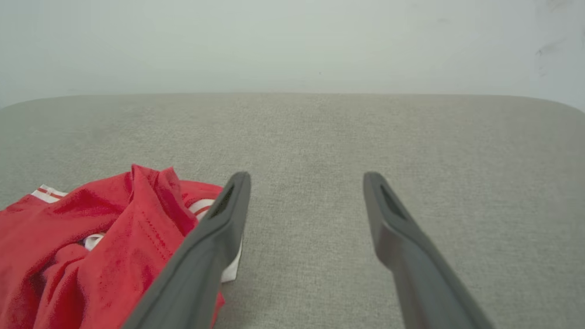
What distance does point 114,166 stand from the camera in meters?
0.35

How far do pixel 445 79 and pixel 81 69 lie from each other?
860 mm

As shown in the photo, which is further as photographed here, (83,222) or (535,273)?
(83,222)

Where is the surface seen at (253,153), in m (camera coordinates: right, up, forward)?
(-0.048, 0.013, 0.346)

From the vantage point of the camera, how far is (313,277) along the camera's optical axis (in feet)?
0.75

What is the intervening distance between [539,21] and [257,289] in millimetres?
637

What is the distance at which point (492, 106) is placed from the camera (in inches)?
15.89

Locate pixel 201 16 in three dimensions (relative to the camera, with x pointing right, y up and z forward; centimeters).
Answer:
(-18.6, 30.2, 58.0)

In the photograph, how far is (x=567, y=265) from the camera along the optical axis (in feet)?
0.70

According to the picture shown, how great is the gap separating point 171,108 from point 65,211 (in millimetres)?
250

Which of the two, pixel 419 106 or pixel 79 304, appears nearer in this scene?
pixel 79 304

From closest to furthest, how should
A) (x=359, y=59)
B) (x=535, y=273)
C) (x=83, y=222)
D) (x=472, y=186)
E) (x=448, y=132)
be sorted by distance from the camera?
(x=535, y=273), (x=83, y=222), (x=472, y=186), (x=448, y=132), (x=359, y=59)

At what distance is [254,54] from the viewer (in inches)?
24.07

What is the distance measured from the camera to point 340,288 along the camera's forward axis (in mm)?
220

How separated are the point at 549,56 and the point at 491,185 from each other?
43.0 cm

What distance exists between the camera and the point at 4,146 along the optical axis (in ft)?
1.40

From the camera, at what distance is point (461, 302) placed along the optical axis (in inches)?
2.40

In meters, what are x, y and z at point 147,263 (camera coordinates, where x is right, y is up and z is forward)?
(-0.096, -0.065, 0.190)

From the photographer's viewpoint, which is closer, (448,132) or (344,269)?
(344,269)

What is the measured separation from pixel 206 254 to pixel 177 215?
0.16 metres

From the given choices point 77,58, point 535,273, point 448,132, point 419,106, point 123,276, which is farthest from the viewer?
point 77,58

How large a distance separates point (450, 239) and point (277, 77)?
0.50 meters

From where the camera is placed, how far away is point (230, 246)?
0.09 meters
